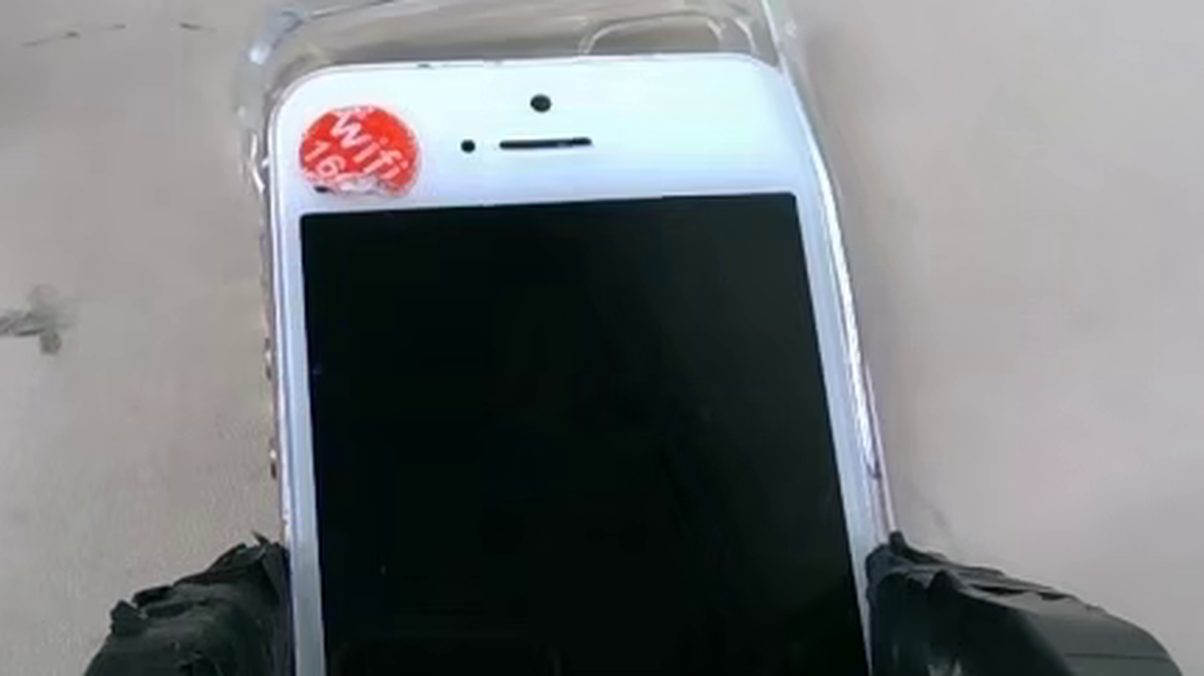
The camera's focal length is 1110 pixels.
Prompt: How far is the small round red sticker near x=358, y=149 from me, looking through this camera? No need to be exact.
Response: Approx. 11 centimetres

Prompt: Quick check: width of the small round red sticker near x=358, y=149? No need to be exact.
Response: Approx. 1 centimetre

